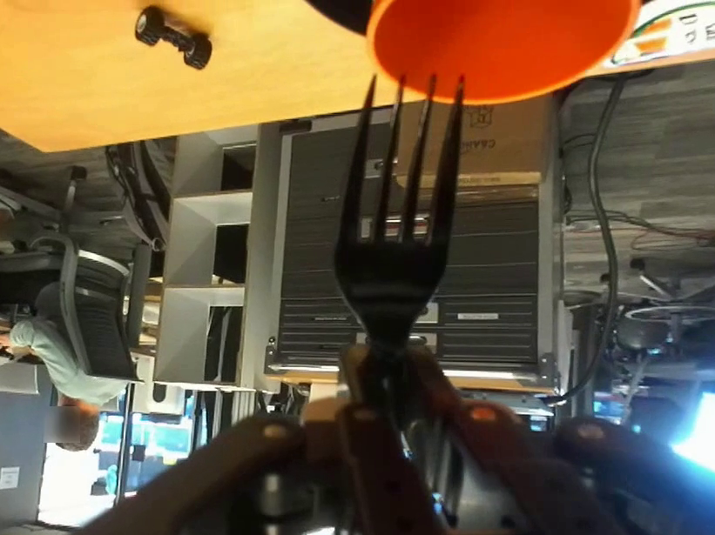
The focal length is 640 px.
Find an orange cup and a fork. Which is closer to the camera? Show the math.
Orange cup: at (522, 46), depth ≈ 21.8 cm
Fork: at (390, 268), depth ≈ 15.8 cm
Depths: 15.8 < 21.8
Answer: fork
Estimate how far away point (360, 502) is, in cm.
9.3
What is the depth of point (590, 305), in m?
3.044
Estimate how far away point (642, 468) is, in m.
0.109
